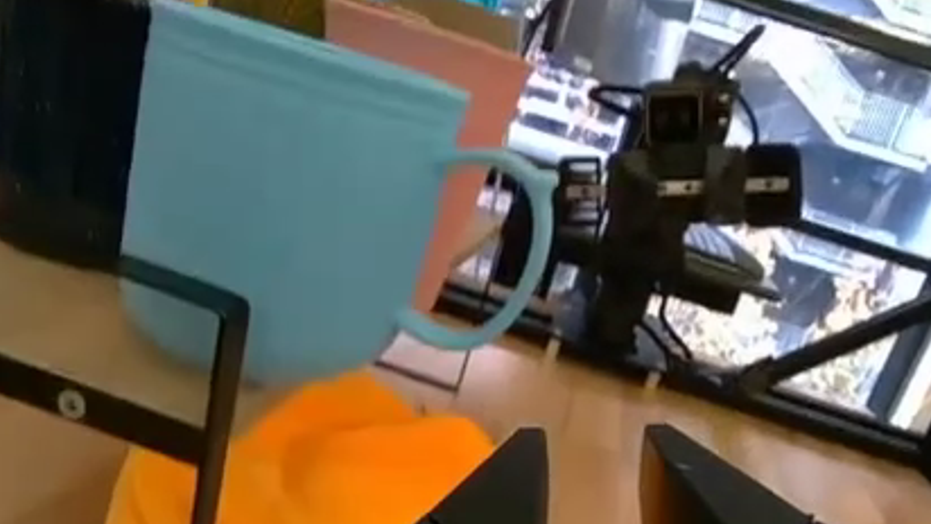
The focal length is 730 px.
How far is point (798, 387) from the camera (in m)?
0.81
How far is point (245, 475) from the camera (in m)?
0.37
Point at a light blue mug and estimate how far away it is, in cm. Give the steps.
Position in the image: (297, 156)
Opposite edges: (277, 382), (370, 58)
Size in pixels = sqrt((370 - 277)**2 + (382 - 58)**2) = 337 px
Real size ~ 8.9 cm
Depth = focal length * real size / size in pixels = 730 * 8.9 / 337 = 19.3 cm
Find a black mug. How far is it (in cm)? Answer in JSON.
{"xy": [64, 16], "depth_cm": 21.0}
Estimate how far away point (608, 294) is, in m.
0.76
